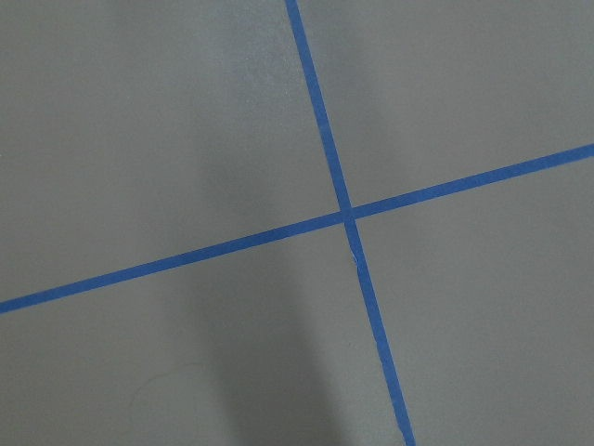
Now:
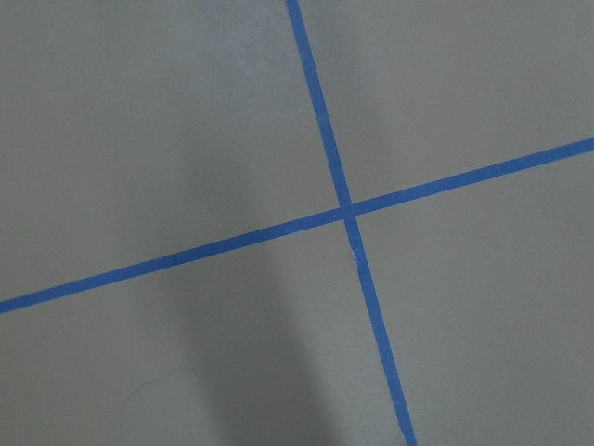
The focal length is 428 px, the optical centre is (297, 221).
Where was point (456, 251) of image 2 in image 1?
[451, 253]
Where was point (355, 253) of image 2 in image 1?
[354, 254]
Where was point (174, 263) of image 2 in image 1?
[184, 263]
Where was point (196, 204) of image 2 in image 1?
[205, 208]
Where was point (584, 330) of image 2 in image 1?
[579, 332]
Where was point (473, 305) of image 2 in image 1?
[469, 306]
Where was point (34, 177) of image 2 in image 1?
[58, 182]
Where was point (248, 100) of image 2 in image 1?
[255, 111]
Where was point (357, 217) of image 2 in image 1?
[357, 221]
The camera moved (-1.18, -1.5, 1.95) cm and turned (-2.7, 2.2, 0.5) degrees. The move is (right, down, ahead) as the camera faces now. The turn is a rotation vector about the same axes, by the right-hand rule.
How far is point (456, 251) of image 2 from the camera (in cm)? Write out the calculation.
In image 1: (451, 253)
Lens distortion: small
Without the rotation = (451, 253) rotated by (2.7, -2.2, -0.5) degrees = (433, 231)
Parallax in x = 433 - 456 = -23 px
Pixels from centre = 433 - 297 = 136 px
Depth = (focal length * move right - pixels from centre * move ahead) / parallax = (428 * (-1.18) - 136 * 1.95) / (-23) = (-505.04 - 265.2) / (-23) = -770.24 / (-23) = 33.5 cm
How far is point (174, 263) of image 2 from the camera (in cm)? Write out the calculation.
In image 1: (184, 263)
Lens distortion: small
Without the rotation = (184, 263) rotated by (2.7, -2.2, -0.5) degrees = (167, 244)
Parallax in y = 244 - 263 = -19 px
Pixels from centre = 244 - 221 = 23 px
Depth = (focal length * move down - pixels from centre * move ahead) / parallax = (428 * (-1.5) - 23 * 1.95) / (-19) = (-642 - 44.85) / (-19) = -686.85 / (-19) = 36.1 cm
